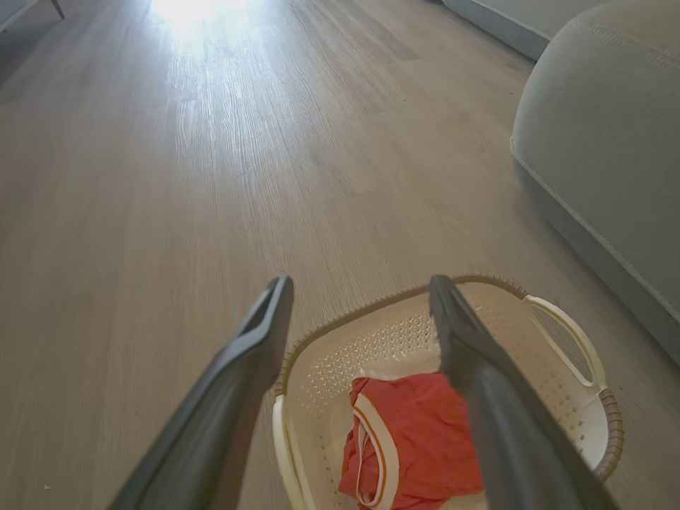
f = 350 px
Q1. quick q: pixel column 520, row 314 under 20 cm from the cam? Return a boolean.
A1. false

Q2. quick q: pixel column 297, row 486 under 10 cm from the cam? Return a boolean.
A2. false

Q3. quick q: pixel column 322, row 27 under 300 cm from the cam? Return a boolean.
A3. true

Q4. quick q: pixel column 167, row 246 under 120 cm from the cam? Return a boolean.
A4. true

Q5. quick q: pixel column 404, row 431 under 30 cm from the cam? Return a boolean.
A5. false

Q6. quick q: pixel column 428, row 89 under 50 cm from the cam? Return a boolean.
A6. false

